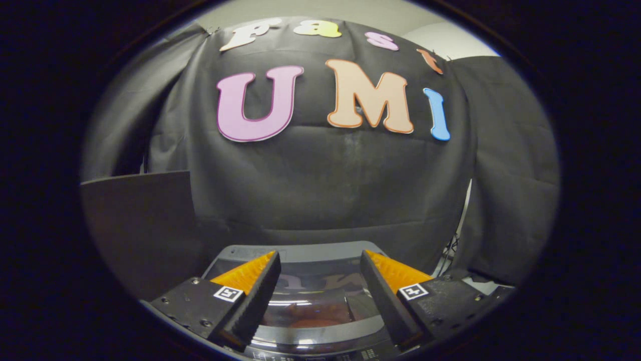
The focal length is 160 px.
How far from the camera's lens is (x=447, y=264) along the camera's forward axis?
772 millimetres

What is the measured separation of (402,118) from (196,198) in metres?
0.790

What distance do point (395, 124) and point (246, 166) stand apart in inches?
19.88

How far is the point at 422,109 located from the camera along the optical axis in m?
0.495

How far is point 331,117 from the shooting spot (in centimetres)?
44.5

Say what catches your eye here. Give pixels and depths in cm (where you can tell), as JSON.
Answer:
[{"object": "black booth wall", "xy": [325, 190], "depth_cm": 49.0}, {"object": "glossy see-through lid", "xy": [315, 296]}]

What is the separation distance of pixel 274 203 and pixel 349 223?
24.9cm

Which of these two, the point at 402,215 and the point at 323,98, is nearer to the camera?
the point at 323,98

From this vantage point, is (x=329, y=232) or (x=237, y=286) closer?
(x=237, y=286)

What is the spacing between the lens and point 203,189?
44.6cm

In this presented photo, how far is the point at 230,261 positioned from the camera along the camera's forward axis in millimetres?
258

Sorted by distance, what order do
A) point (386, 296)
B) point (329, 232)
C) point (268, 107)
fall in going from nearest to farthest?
1. point (386, 296)
2. point (268, 107)
3. point (329, 232)

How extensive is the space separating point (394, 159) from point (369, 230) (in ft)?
0.954

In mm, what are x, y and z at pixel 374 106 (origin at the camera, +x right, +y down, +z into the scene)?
(165, -300, 454)

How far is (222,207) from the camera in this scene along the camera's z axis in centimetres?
46.6

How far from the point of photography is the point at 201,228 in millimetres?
467

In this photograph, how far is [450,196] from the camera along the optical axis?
1.920 feet

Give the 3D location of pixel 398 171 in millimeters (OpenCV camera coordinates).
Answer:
(256, -62, 515)
